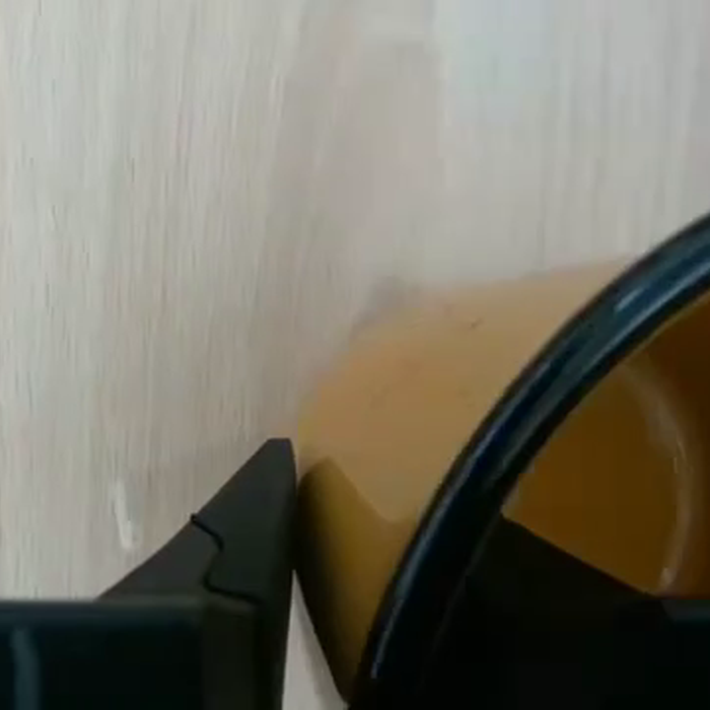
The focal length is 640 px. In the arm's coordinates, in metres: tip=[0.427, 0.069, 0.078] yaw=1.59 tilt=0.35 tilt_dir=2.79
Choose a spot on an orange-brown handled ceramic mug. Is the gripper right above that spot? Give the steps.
Orange-brown handled ceramic mug: at (624, 417)
Where the gripper would land: (300, 446)
Error right in the picture ≈ 0.070 m
Error up in the picture ≈ 0.006 m
Picture right, in the arm's axes = (cos(yaw), sin(yaw)) = (cos(1.59), sin(1.59)) = (-0.019, 1.000)
Picture up, in the arm's axes = (-sin(yaw), cos(yaw)) = (-1.000, -0.019)
Move = error right · picture right + error up · picture up = 0.070 · (-0.019, 1.000) + 0.006 · (-1.000, -0.019) = (-0.007, 0.070) m
Target = tip + move = (0.427, 0.069) + (-0.007, 0.070) = (0.420, 0.139) m
Distance to move = √((-0.007)² + 0.070²) = 0.070 m
Lined up (within 0.02 m)? 0.070 ≥ 0.02, so no
